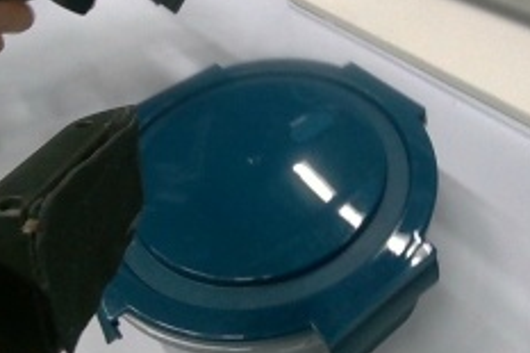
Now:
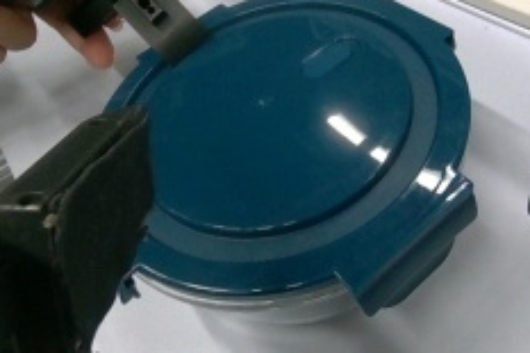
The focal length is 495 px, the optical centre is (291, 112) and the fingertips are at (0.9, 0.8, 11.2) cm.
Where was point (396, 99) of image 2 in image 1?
[373, 167]
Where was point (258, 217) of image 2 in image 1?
[240, 267]
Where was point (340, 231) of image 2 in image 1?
[314, 286]
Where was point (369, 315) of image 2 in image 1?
out of view
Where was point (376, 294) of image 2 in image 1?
[346, 346]
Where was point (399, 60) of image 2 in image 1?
[377, 131]
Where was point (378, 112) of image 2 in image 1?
[356, 178]
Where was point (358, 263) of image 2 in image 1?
[332, 315]
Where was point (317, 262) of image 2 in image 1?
[292, 313]
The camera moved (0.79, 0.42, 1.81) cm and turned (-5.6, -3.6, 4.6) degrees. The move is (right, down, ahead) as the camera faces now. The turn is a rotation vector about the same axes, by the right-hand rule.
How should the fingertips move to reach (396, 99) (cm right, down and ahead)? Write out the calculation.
Same point in image 1: (373, 167)
Lens distortion: small
Corrected for the turn = (373, 167) rotated by (5.6, 3.6, -4.6) degrees = (407, 111)
Disparity in y = 111 − 99 = 12 px
Pixels from centre = 111 − 112 = -1 px
Depth = (focal length × move down − pixels from centre × move ahead) / disparity = (495 × 0.42 − (-1) × 1.81) / 12 = (207.9 − (-1.81)) / 12 = 209.71 / 12 = 17.5 cm
Right of the camera = (x − centre x) × depth / focal length = (396 − 291) × 17.5 / 495 = 3.7 cm
Down from the camera = (y − centre y) × depth / focal length = (99 − 112) × 17.5 / 495 = -0.5 cm
Offset = (right, down, depth) − fingertips = (3.7, -0.5, 17.5) − (0.9, 0.8, 11.2) = (2.8, -1.3, 6.3) cm
If I closed now, would that point be between the fingertips? no
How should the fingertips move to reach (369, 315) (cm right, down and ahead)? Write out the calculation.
Same point in image 1: out of view, so can't triangulate
Depth by eye ≈ 13.8 cm
Right of the camera = (x − centre x) × depth / focal length = (369 − 291) × 13.8 / 495 = 2.2 cm
Down from the camera = (y − centre y) × depth / focal length = (315 − 112) × 13.8 / 495 = 5.7 cm
Offset = (right, down, depth) − fingertips = (2.2, 5.7, 13.8) − (0.9, 0.8, 11.2) = (1.3, 4.9, 2.6) cm
If I closed now, would that point be between the fingertips? no
